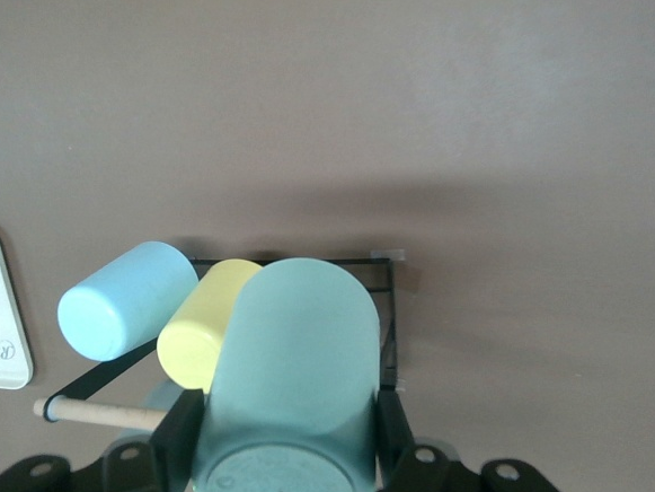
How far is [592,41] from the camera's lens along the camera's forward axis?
1.041ft

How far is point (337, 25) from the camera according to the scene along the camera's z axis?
35.5cm

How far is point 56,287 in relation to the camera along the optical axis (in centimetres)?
49.7

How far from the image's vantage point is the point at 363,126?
0.371 metres

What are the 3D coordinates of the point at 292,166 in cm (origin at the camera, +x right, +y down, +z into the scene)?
(-3.2, -7.1, 39.4)

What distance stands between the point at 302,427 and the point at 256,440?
0.52 inches

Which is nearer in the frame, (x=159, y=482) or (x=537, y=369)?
(x=159, y=482)

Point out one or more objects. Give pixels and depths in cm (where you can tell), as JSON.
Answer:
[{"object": "rack", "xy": [386, 308]}, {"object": "mint cup", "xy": [292, 366], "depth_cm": 13.9}]

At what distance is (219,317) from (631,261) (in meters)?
0.322

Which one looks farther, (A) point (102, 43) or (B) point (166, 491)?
(A) point (102, 43)

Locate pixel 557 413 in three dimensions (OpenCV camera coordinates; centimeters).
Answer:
(20.9, 15.3, 39.4)

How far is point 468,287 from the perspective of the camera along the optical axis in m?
0.384

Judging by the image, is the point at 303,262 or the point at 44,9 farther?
the point at 44,9

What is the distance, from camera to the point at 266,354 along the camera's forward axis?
0.144 m

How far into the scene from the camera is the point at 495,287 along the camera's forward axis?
37.9 cm

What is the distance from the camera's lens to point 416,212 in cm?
37.8

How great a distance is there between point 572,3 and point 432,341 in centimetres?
28.8

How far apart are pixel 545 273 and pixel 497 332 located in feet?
0.216
